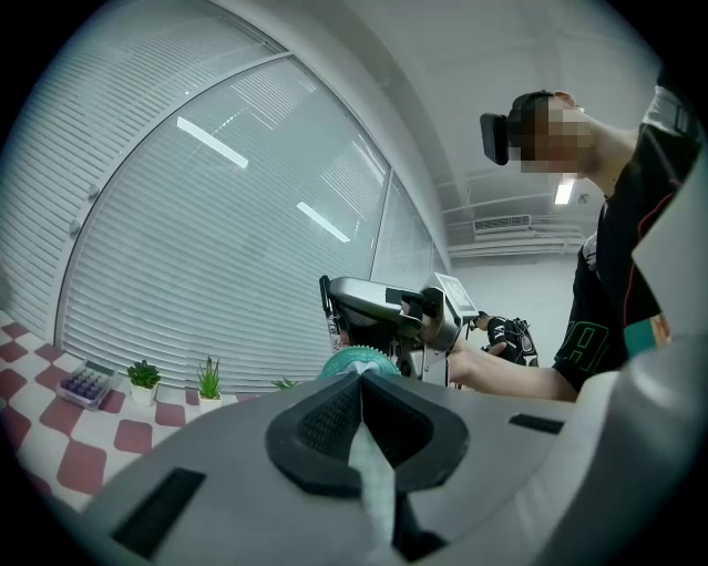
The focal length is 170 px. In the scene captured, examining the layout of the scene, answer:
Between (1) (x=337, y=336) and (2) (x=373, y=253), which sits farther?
(2) (x=373, y=253)

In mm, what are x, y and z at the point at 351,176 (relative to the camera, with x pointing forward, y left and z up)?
(818, 13, 578)

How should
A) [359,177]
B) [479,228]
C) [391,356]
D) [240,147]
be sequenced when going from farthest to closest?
[479,228] > [359,177] > [240,147] > [391,356]

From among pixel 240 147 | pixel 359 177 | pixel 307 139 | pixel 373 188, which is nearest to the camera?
pixel 240 147

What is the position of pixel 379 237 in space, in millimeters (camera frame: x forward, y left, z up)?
(988, -154, 277)

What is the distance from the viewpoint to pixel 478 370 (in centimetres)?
17.0

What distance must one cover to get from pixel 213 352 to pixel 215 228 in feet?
1.161

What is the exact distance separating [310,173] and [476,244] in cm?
273.9

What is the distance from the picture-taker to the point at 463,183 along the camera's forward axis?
1.917 meters

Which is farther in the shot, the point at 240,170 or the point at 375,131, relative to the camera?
the point at 375,131

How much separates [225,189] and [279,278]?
33.5 cm

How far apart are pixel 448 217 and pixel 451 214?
0.099 meters

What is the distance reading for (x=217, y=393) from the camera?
0.276 metres

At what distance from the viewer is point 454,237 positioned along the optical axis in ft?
8.711

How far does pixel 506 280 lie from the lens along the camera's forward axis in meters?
2.126

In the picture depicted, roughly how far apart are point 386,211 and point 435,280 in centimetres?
99.7

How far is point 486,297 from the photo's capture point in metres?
2.243

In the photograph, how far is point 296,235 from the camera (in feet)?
1.939

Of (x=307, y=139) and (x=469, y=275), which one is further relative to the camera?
(x=469, y=275)

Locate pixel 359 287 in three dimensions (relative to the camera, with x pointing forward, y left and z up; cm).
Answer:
(16.9, -0.6, -0.5)

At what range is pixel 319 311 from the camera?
2.176 ft

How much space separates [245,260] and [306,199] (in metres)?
0.341

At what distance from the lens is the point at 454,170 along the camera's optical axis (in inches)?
70.99
